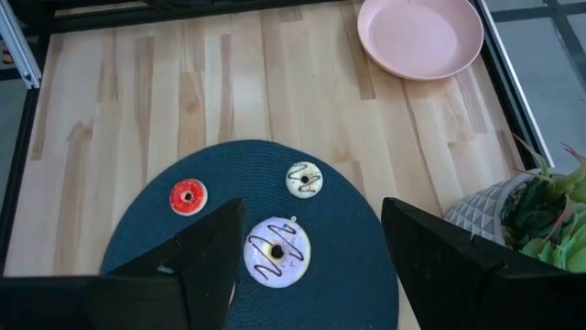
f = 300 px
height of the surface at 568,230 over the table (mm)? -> 160 millimeters
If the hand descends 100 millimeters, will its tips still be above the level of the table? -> yes
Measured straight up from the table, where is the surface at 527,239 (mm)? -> 142 millimeters
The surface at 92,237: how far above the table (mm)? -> 0 millimeters
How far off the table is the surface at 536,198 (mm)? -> 146 millimeters
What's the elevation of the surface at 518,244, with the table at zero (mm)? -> 133 millimeters
